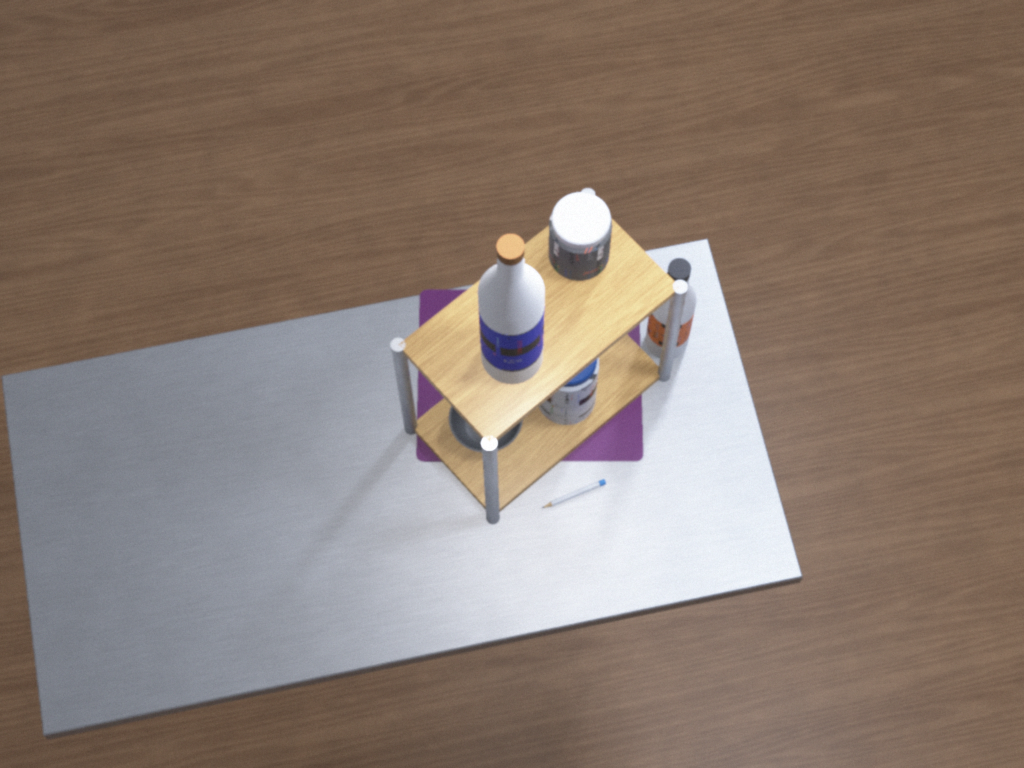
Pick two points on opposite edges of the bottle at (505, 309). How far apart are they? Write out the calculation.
True size: about 7.3 cm
Endpoints: (478, 309), (543, 309)
Size in the image = 543 - 478 = 65 px
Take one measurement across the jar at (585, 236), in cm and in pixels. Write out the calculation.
True size: about 7.3 cm
Endpoints: (549, 235), (610, 237)
Size in the image = sqrt((610 - 549)^2 + (237 - 235)^2) = 61 px
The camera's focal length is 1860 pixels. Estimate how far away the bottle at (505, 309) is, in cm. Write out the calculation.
Depth = focal length * true size / size in the image = 1860 * 7.3 / 65 = 208.9 cm
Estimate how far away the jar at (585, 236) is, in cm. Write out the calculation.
Depth = focal length * true size / size in the image = 1860 * 7.3 / 61 = 222.6 cm
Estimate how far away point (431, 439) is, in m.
2.528
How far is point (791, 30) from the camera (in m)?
3.822
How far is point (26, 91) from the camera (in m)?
3.778
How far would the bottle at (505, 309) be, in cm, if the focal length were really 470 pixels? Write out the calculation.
Depth = focal length * true size / size in the image = 470 * 7.3 / 65 = 52.8 cm
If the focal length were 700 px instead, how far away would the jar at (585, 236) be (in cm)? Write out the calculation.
Depth = focal length * true size / size in the image = 700 * 7.3 / 61 = 83.8 cm
